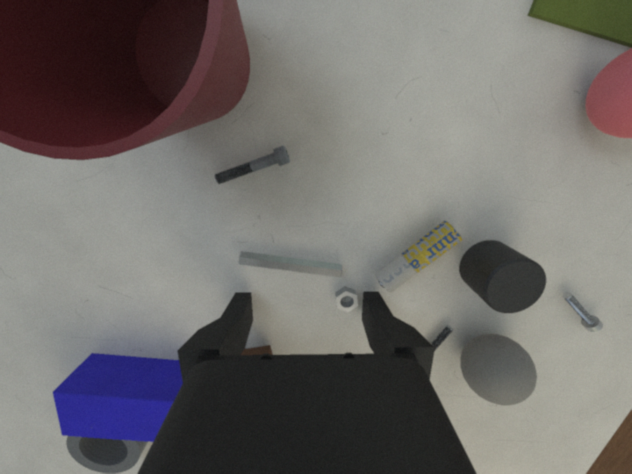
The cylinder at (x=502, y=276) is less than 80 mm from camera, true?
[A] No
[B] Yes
A
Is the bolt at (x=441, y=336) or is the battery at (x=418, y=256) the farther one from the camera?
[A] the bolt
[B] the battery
A
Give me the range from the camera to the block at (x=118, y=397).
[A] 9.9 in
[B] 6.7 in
B
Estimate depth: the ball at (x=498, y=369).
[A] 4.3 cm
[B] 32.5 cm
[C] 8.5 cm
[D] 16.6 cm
D
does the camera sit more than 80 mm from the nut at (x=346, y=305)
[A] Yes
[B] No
A
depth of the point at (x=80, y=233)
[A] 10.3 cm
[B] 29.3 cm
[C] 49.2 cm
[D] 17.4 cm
D
